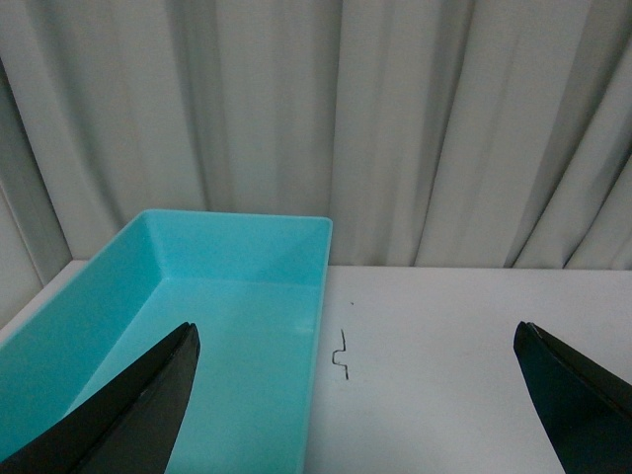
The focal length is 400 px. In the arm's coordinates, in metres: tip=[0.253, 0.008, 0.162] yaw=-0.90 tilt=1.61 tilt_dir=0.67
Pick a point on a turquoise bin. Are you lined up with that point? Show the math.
Turquoise bin: pixel (240, 276)
Spot straight below the gripper: below the image
Gap right in the image ~ -0.103 m
Gap up in the image ~ 0.368 m
Image right, in the arm's axes = (cos(yaw), sin(yaw)) = (cos(-0.90), sin(-0.90)) = (0.622, -0.783)
Image up, in the arm's axes = (-sin(yaw), cos(yaw)) = (0.783, 0.622)
Move = gap right * image right + gap up * image up = -0.103 * (0.622, -0.783) + 0.368 * (0.783, 0.622) = (0.224, 0.310) m
Goal = tip + move = (0.253, 0.008) + (0.224, 0.310) = (0.477, 0.318) m
Length of the move = sqrt(0.224**2 + 0.310**2) = 0.382 m
Lined up (within 0.02 m)? 0.382 >= 0.02, so no
